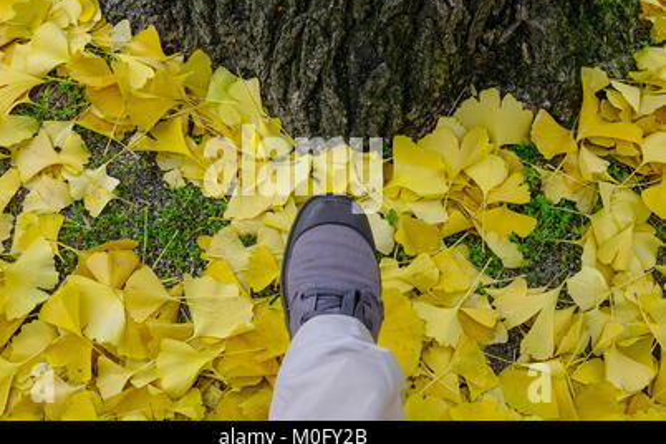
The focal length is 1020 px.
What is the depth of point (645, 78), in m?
1.134
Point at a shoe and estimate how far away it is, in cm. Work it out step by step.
Position in the image: (332, 265)
Edge pixels: (325, 194), (335, 313)
Size in the image = sqrt((335 - 325)**2 + (313 - 194)**2) = 119 px
Physical size ~ 13.1 cm
Distance = focal length * physical size / size in the image = 1020 * 13.1 / 119 = 112.3 cm
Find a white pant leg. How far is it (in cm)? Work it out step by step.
Position in the image: (337, 375)
Edge pixels: (280, 371), (403, 380)
Size in the image = sqrt((403 - 280)**2 + (380 - 371)**2) = 123 px
Physical size ~ 11.4 cm
Distance = focal length * physical size / size in the image = 1020 * 11.4 / 123 = 94.5 cm
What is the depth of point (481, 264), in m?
1.111
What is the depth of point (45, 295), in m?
1.099
